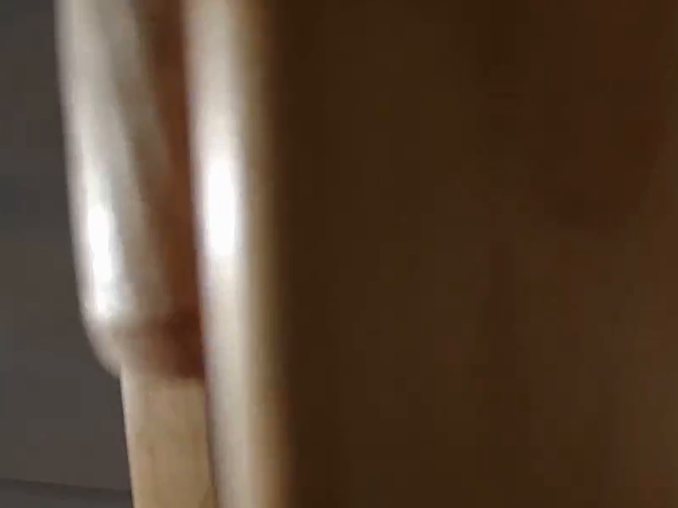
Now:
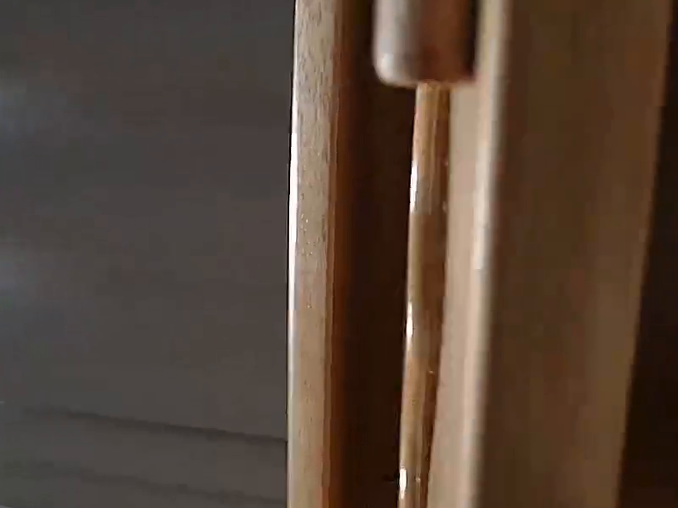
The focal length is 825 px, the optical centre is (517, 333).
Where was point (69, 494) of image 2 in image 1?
out of view
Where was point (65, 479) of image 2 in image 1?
out of view
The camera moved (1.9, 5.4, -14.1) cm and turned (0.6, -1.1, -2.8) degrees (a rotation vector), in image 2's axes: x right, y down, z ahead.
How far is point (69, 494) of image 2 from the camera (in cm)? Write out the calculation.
In image 1: out of view, so can't triangulate
Estimated depth ≈ 115.4 cm
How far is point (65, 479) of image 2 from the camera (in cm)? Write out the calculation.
In image 1: out of view, so can't triangulate
Estimated depth ≈ 115.1 cm
